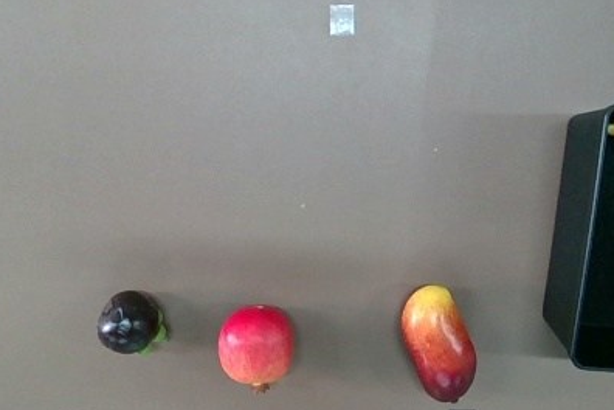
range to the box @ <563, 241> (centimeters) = 59.1
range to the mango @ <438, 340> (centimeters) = 59.6
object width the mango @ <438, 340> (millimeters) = 66
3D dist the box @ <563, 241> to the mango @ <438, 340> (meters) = 0.158
